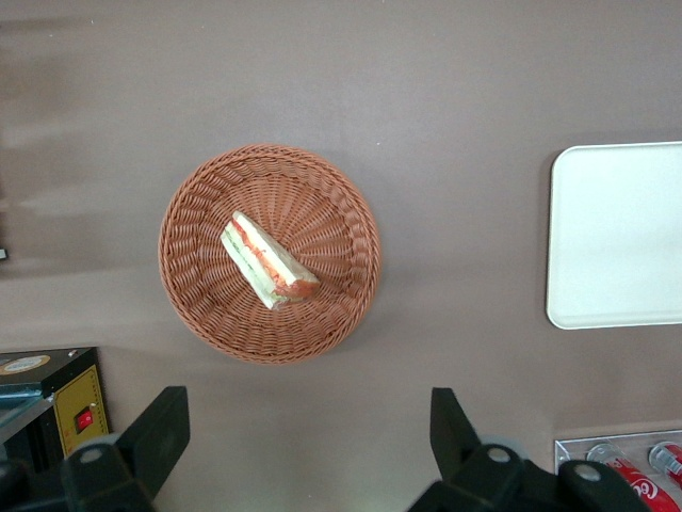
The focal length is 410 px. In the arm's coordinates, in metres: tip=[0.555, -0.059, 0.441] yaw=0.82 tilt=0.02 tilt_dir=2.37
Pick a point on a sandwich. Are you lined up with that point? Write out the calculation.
Sandwich: pixel (266, 261)
Spot straight below the gripper: (333, 256)
Offset right in the picture ≈ -0.078 m
Offset up in the picture ≈ 0.005 m
Picture right, in the arm's axes = (cos(yaw), sin(yaw)) = (cos(0.82), sin(0.82)) = (0.682, 0.731)
Picture up, in the arm's axes = (-sin(yaw), cos(yaw)) = (-0.731, 0.682)
Move = offset right × picture right + offset up × picture up = -0.078 × (0.682, 0.731) + 0.005 × (-0.731, 0.682) = (-0.057, -0.054) m
Goal = tip + move = (0.555, -0.059) + (-0.057, -0.054) = (0.498, -0.113) m
Distance to move = √((-0.057)² + (-0.054)²) = 0.079 m
Lined up (within 0.02 m)? 0.079 ≥ 0.02, so no
